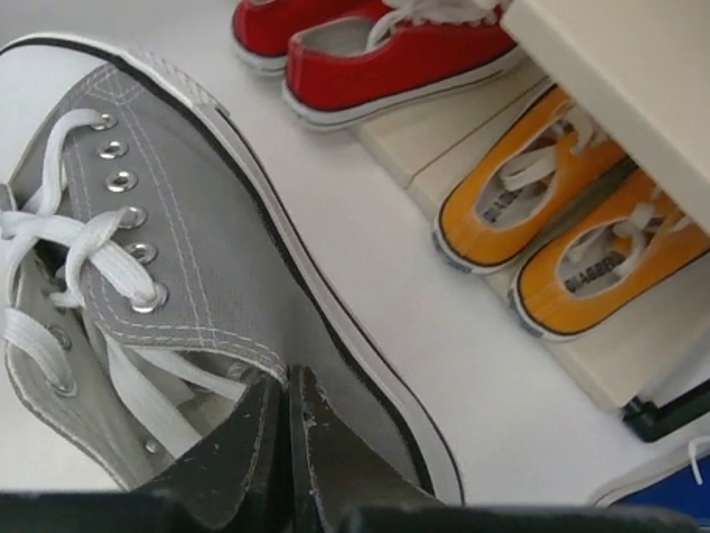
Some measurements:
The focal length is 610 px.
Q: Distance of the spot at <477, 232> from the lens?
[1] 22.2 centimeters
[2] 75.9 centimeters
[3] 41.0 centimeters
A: [3]
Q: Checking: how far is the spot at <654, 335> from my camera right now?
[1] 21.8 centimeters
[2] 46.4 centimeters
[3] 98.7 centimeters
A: [2]
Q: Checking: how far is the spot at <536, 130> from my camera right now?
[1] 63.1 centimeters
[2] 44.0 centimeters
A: [2]
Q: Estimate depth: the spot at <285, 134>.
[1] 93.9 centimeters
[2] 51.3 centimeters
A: [2]
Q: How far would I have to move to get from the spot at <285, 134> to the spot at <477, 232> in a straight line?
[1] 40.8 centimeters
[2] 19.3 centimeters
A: [2]
